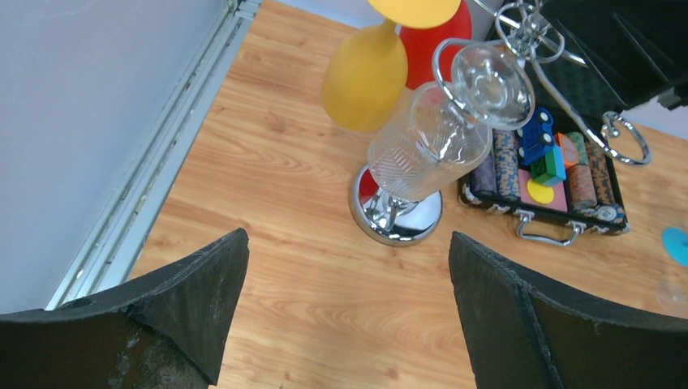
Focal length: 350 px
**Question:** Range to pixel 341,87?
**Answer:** roughly 325 mm

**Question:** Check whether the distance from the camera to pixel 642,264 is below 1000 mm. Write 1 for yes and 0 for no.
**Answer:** 1

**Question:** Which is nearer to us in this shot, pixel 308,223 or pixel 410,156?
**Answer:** pixel 410,156

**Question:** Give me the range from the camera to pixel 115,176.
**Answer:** roughly 494 mm

